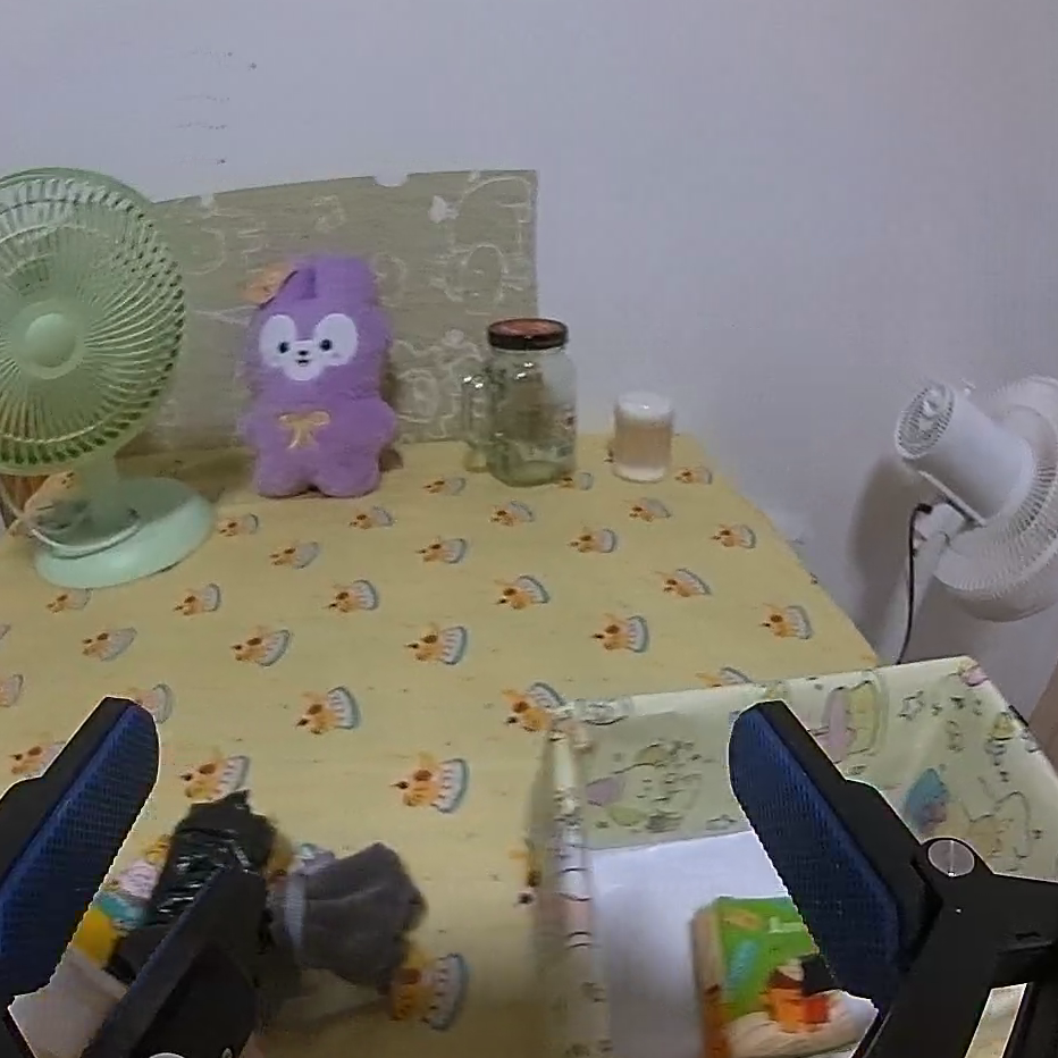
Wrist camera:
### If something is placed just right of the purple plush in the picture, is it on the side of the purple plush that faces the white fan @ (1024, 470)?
yes

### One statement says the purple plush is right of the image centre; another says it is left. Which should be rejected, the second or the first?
the first

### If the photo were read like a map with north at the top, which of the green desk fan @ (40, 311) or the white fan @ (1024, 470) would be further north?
the green desk fan

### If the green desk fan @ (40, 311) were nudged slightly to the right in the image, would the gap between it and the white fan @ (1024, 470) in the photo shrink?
yes

